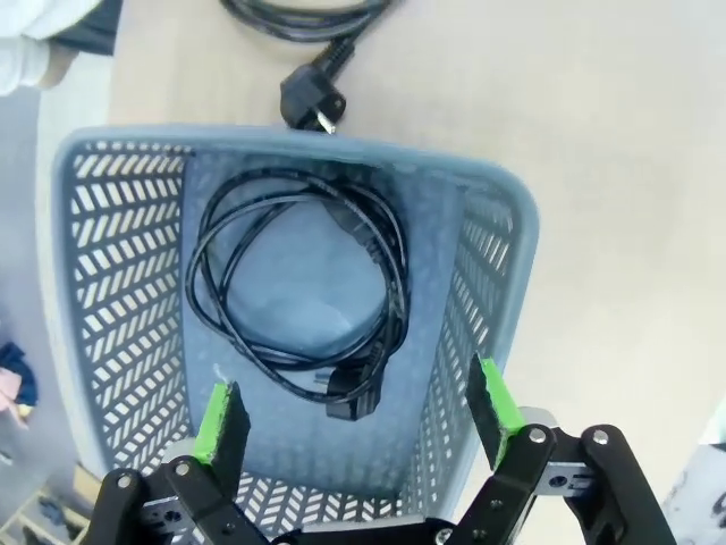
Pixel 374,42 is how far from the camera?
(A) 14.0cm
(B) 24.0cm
(B) 24.0cm
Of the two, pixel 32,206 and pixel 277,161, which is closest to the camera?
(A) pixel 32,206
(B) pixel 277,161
(B) pixel 277,161
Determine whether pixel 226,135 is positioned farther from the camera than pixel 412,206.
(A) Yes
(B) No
(B) No
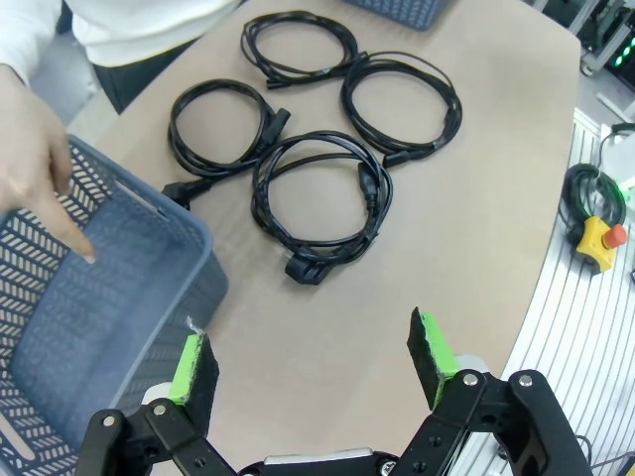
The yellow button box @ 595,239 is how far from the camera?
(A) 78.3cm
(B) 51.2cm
(B) 51.2cm
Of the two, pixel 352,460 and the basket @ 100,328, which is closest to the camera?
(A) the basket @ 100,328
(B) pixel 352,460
(B) pixel 352,460
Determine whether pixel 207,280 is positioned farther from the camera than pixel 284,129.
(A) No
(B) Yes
(A) No
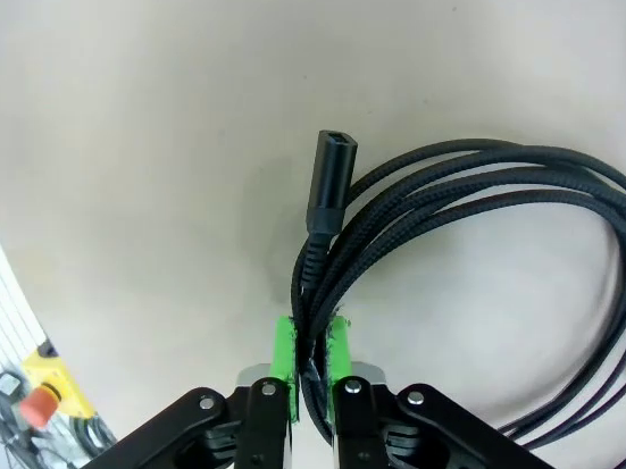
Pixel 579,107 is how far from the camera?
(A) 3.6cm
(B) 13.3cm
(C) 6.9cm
(B) 13.3cm
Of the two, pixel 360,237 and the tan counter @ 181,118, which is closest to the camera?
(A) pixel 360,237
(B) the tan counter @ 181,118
(A) pixel 360,237
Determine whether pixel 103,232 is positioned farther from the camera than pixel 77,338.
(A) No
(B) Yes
(A) No
